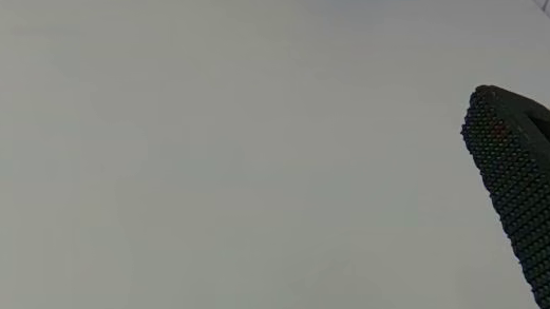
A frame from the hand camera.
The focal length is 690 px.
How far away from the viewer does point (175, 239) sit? 11.4 inches
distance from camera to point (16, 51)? 15.5 inches
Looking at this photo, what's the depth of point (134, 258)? 11.0 inches
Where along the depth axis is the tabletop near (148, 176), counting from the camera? 12.6 inches
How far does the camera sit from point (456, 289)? 11.3 inches
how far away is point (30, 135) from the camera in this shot 13.1 inches
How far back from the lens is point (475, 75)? 16.2 inches
